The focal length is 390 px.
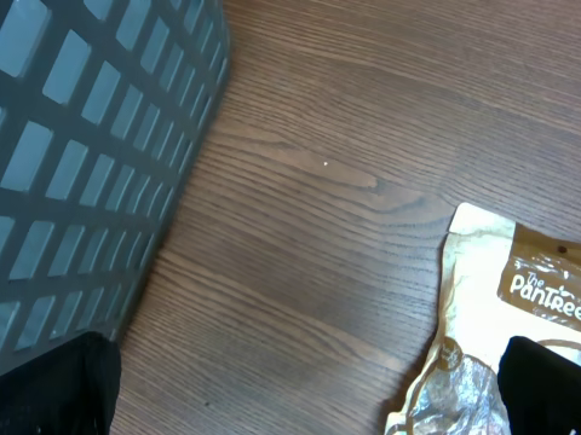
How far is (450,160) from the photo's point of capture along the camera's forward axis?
0.309m

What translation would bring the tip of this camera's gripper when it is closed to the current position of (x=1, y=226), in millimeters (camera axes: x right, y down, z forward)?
(-108, -31, 51)

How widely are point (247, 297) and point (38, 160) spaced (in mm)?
197

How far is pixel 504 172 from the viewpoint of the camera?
0.990 ft

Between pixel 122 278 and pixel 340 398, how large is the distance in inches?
7.17

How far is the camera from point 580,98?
0.301m

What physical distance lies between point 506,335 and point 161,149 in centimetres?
26.2

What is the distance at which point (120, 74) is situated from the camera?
181mm

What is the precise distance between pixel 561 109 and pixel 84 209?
34.2cm

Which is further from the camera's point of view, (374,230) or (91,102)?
(374,230)

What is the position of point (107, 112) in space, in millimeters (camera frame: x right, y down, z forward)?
(-84, -48, 181)

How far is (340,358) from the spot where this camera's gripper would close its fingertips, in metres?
0.223

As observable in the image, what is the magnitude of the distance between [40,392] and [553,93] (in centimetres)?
36.8

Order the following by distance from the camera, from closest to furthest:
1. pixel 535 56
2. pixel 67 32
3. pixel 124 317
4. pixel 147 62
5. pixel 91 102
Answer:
pixel 67 32, pixel 91 102, pixel 147 62, pixel 124 317, pixel 535 56

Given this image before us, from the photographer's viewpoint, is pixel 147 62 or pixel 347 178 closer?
pixel 147 62

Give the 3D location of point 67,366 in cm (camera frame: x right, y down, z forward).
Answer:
(-4.6, 3.1, 8.1)

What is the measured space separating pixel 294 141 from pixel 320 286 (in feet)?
0.397

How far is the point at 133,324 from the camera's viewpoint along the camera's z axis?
1.076ft

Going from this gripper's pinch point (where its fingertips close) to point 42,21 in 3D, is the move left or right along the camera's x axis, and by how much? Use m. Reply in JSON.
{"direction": "left", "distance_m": 0.084}

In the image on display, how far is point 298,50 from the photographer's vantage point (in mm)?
338

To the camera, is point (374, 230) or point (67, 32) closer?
point (67, 32)

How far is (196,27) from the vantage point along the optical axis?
0.770 ft

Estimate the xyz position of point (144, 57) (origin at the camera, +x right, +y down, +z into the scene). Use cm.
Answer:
(-7.1, -7.9, 19.4)

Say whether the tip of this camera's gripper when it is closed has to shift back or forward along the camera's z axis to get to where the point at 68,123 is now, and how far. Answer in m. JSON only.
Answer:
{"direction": "forward", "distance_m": 0.065}

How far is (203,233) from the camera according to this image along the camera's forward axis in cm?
32.9

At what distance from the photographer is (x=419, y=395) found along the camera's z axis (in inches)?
10.66

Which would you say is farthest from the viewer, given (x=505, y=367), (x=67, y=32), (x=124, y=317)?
(x=124, y=317)
